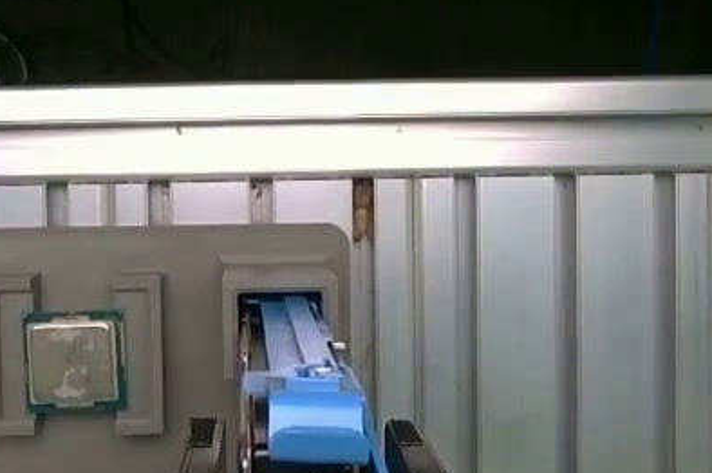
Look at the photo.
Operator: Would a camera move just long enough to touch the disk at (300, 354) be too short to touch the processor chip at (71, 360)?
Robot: Yes
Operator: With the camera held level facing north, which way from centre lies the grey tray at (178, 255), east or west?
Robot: West
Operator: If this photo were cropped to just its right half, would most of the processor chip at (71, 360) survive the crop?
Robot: No
